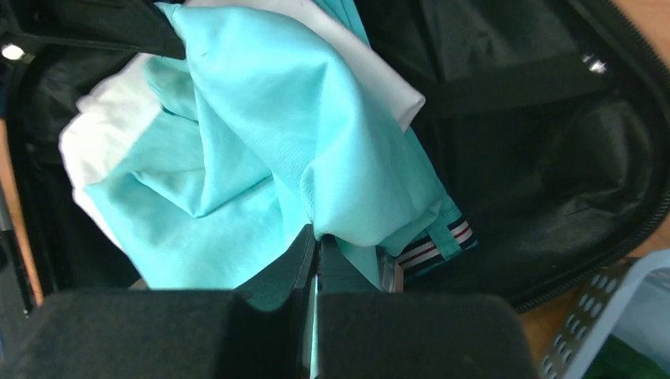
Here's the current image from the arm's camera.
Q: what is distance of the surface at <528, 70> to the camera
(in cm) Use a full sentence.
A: Relative to the camera, the surface at <528, 70> sits at a depth of 18 cm.
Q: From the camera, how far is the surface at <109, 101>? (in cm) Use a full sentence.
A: The distance from the camera to the surface at <109, 101> is 29 cm.
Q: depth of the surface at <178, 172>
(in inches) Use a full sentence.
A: The range from the camera to the surface at <178, 172> is 10 in.
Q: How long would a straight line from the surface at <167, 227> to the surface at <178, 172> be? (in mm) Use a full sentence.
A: The actual distance between the surface at <167, 227> and the surface at <178, 172> is close to 44 mm.
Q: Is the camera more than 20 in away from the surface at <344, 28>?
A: No.
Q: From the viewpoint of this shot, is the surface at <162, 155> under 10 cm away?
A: No.
